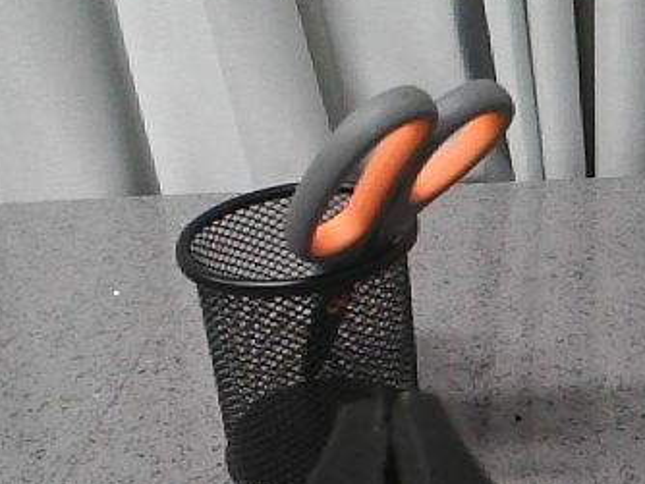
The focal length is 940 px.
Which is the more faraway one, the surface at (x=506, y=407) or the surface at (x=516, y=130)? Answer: The surface at (x=516, y=130).
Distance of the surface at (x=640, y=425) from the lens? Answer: 371 mm.
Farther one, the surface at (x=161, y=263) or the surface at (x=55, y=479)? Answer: The surface at (x=161, y=263).
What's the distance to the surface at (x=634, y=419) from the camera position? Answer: 374 mm.
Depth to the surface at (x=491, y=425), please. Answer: 382 mm.
